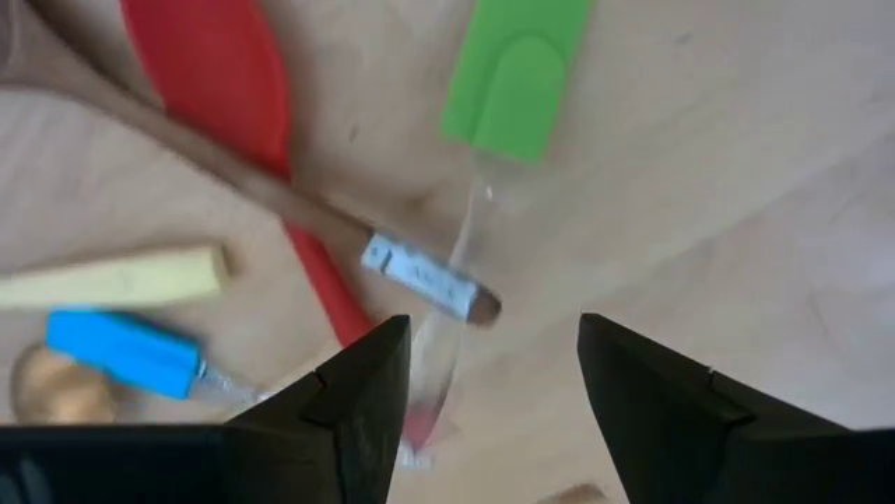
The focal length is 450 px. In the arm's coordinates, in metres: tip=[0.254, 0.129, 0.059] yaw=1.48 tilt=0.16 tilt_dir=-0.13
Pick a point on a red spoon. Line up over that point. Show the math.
Red spoon: at (224, 84)
Where the gripper would land: (479, 216)
Error right in the image ≈ -0.078 m
Error up in the image ≈ 0.049 m
Image right, in the arm's axes = (cos(yaw), sin(yaw)) = (cos(1.48), sin(1.48)) = (0.091, 0.996)
Image up, in the arm's axes = (-sin(yaw), cos(yaw)) = (-0.996, 0.091)
Move = error right × image right + error up × image up = -0.078 × (0.091, 0.996) + 0.049 × (-0.996, 0.091) = (-0.056, -0.073) m
New position = tip + move = (0.254, 0.129) + (-0.056, -0.073) = (0.198, 0.056) m
Length of the move = √((-0.056)² + (-0.073)²) = 0.092 m
Lined up before the move (within 0.02 m)? 0.092 ≥ 0.02, so no
